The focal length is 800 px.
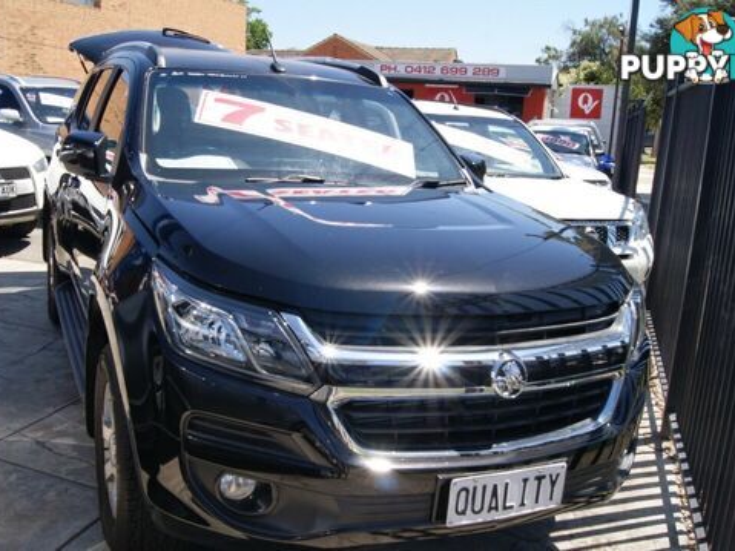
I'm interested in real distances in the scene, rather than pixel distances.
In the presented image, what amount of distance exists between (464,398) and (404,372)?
0.20 meters

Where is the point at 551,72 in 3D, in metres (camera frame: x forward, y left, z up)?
(35.82, -8.07, 8.90)

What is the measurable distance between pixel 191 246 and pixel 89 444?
185cm

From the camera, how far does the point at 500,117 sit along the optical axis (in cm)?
833

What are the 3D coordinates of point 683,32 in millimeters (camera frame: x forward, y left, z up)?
(19674, -7549, 5802)

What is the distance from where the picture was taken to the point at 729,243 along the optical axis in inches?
146

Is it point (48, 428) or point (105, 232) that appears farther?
point (48, 428)

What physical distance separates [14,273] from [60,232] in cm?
328

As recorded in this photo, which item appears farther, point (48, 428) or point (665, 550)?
point (48, 428)

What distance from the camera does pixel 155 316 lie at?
2.31 metres

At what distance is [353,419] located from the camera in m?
2.22

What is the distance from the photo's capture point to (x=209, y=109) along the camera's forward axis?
3.50 metres

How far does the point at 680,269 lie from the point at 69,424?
3.70m

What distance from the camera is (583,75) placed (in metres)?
61.9

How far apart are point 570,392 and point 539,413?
133mm

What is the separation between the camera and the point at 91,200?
356 cm

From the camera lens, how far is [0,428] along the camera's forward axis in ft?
13.0

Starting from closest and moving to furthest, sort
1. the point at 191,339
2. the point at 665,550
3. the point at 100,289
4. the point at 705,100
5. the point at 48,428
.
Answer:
1. the point at 191,339
2. the point at 100,289
3. the point at 665,550
4. the point at 48,428
5. the point at 705,100

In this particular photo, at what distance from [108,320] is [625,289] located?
1.75m

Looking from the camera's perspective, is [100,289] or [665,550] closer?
[100,289]

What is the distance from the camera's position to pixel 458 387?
2274mm

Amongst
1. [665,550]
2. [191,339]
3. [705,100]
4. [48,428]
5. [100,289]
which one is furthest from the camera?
[705,100]

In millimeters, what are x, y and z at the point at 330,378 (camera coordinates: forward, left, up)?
(2175, 100, -278)
